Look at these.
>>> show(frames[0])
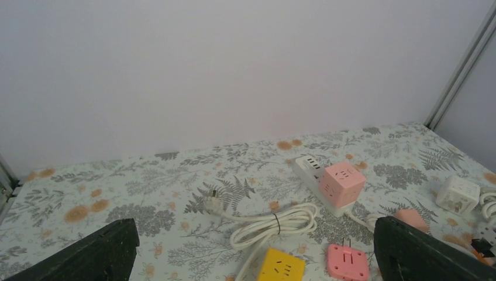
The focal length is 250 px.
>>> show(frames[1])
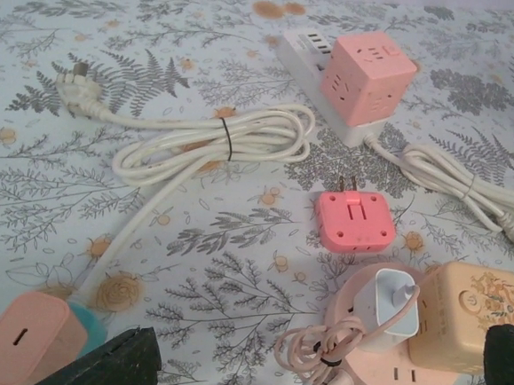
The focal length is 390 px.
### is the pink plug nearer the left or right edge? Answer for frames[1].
right

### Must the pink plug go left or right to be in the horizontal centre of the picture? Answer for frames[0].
left

